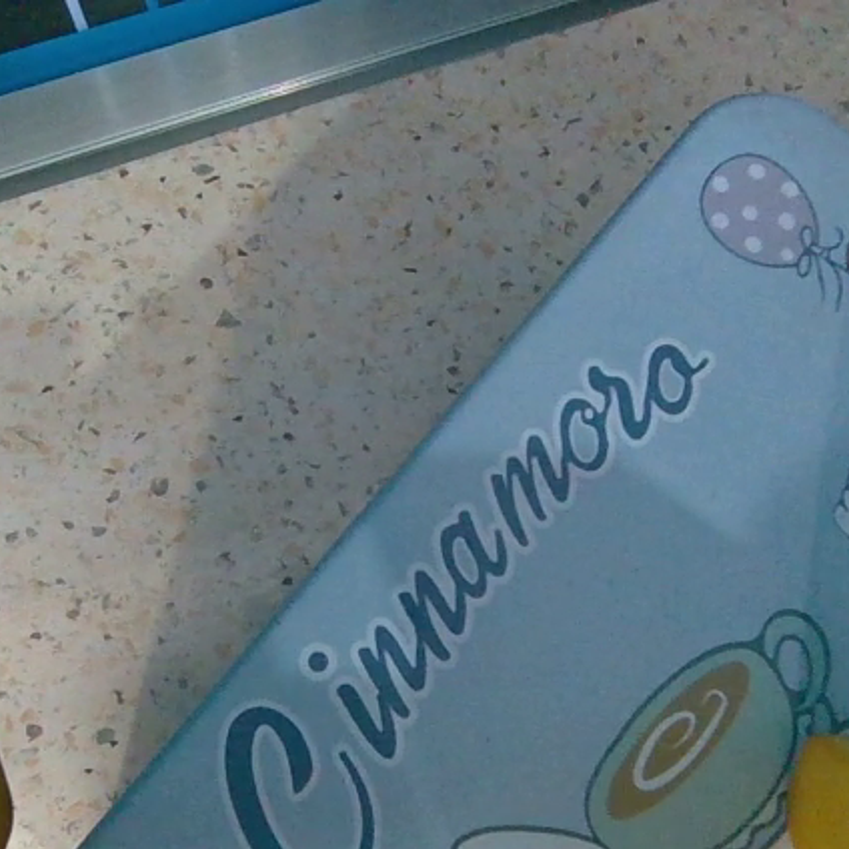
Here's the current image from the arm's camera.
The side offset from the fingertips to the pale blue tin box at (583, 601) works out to 2 cm right.
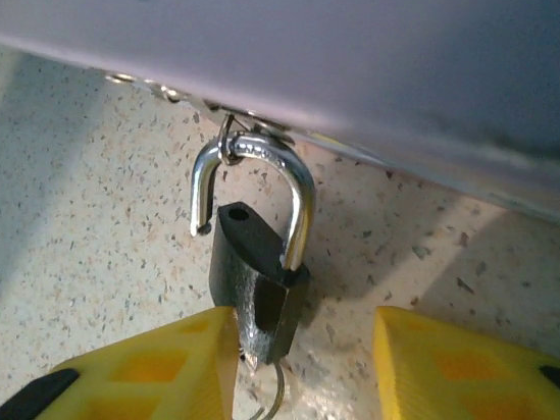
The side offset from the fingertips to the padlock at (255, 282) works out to 1 cm left.
